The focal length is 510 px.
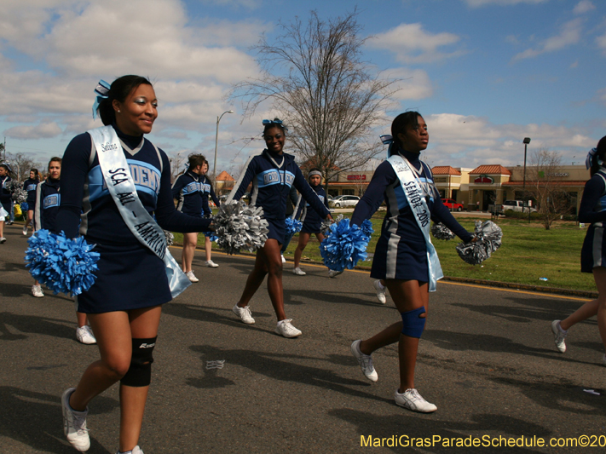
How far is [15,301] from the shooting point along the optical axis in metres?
7.06

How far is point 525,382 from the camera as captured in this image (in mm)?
4272

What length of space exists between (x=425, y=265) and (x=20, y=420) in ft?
9.58

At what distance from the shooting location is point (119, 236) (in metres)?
2.63

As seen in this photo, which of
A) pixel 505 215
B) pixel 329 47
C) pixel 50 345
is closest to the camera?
pixel 50 345

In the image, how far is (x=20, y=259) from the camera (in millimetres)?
11234

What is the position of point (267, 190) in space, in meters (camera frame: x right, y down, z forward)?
(-0.38, -0.39, 5.46)

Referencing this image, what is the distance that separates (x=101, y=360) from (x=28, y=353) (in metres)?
2.73

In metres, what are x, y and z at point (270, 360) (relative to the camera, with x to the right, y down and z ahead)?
(-0.30, 1.22, 4.67)

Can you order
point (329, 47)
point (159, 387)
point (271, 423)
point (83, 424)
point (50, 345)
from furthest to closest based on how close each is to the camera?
point (329, 47) → point (50, 345) → point (159, 387) → point (271, 423) → point (83, 424)

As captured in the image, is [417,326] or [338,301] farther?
[338,301]

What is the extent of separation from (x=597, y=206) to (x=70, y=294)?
4417mm

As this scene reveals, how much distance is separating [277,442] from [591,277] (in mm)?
8648

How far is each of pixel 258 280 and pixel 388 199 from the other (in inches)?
96.4

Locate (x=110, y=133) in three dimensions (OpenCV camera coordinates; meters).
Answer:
(-1.03, -0.50, 2.71)

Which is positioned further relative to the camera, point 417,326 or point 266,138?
point 266,138

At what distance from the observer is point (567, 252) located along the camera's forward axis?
550 inches

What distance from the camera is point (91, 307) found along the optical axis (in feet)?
8.20

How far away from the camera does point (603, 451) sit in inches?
123

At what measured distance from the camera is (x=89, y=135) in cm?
266

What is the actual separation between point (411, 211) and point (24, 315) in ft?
16.6

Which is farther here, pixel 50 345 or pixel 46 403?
pixel 50 345

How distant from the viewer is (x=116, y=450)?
2907 mm
